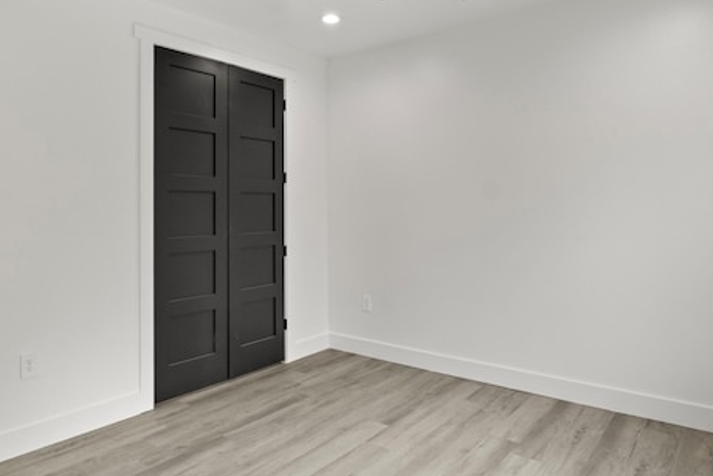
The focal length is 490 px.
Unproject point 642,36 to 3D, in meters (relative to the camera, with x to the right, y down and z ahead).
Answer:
(1.77, -1.25, 3.00)

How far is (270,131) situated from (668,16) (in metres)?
2.88

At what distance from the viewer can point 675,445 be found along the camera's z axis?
2.73 m

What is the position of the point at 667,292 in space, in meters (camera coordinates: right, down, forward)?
(1.88, 0.33, 2.99)

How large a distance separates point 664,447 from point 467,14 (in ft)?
9.86

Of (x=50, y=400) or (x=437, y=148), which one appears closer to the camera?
(x=50, y=400)

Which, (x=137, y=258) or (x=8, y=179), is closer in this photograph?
(x=8, y=179)

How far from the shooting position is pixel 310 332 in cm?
455

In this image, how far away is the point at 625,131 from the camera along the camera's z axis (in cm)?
309

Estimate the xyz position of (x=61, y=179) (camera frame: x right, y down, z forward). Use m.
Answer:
(-1.71, -0.34, 2.86)

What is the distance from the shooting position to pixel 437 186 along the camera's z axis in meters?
3.97

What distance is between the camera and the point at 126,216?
3160 millimetres

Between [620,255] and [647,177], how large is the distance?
1.67 ft

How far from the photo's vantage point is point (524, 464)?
2559 millimetres

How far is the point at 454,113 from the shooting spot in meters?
3.84

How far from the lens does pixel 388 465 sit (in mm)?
2566

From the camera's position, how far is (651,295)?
3.05 metres

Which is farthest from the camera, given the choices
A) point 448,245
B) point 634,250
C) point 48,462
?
point 448,245

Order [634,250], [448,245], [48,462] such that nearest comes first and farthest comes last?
[48,462]
[634,250]
[448,245]

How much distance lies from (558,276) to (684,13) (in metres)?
1.77

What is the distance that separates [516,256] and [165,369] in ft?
8.51

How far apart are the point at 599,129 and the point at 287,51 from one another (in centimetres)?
257

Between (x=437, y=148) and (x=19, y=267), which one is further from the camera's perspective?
(x=437, y=148)
